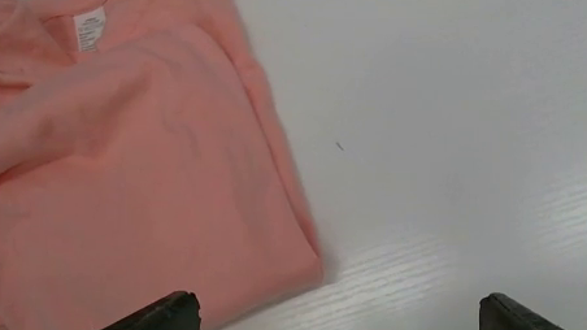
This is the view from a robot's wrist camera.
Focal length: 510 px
With x increasing rightward, is the step dx from the image centre to the white label at column 90, row 24 positive?
Answer:
no
If the camera turned toward the pink cloth at column 116, row 176 and badly overshot, from which edge of the view would the pink cloth at column 116, row 176 leave, left or right?
Answer:
right
Swiping the white label at column 90, row 24 toward the gripper: right or left, from the camera's view?
Answer:
right
